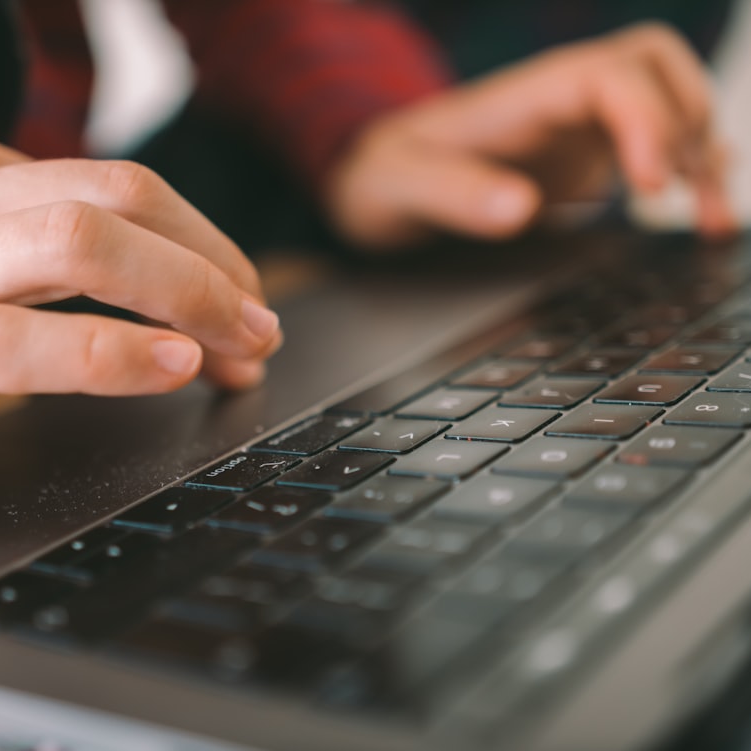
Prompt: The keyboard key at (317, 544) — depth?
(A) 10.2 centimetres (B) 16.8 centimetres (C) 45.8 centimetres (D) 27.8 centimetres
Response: B

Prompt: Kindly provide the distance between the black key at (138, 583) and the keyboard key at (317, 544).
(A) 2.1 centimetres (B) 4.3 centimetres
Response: A

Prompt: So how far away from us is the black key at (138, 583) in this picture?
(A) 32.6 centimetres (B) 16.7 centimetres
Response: B

